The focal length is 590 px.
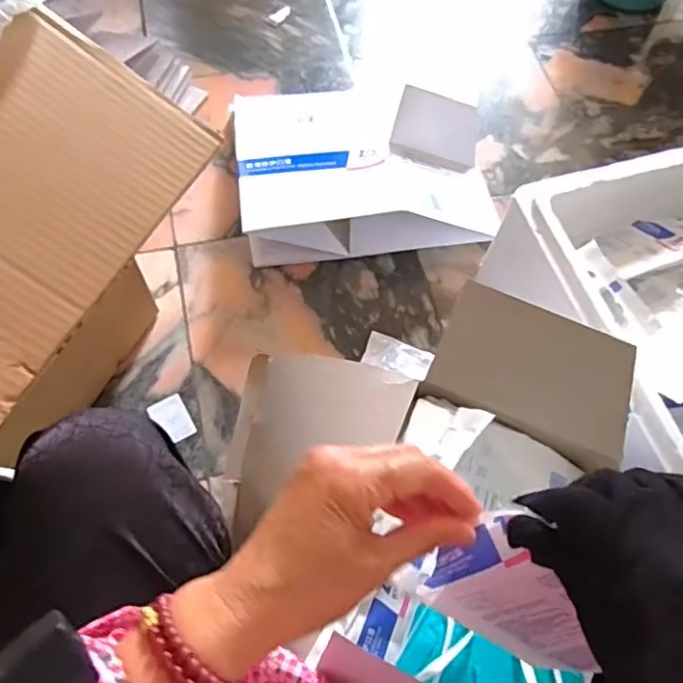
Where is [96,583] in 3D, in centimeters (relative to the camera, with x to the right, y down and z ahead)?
(-15.9, 15.7, 38.4)

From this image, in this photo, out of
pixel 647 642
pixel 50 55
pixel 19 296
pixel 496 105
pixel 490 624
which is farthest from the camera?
pixel 496 105

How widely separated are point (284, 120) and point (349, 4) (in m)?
0.421

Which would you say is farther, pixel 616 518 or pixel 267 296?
pixel 267 296

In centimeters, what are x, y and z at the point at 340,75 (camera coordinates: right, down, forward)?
(-0.3, -53.4, 118.7)

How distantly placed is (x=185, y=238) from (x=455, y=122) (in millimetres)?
505

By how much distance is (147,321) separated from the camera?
910 mm

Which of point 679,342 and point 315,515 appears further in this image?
point 679,342

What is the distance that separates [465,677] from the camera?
426 mm

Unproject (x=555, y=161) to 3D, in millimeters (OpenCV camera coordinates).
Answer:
(398, -335, 1102)

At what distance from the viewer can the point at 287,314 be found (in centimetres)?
94.6

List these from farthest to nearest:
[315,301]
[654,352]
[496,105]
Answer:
[496,105] → [315,301] → [654,352]

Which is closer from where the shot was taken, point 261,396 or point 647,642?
point 647,642

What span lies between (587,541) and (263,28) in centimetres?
123.7

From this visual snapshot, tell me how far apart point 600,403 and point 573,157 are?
0.755 m

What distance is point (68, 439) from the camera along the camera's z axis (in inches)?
15.77

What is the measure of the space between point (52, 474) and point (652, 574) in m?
0.356

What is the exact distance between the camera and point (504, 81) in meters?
1.205

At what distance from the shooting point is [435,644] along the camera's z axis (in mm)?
433

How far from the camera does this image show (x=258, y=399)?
627 mm

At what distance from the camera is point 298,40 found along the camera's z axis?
121.3 cm

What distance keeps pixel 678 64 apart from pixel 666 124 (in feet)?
0.565

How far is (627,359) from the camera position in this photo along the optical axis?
49.4 centimetres
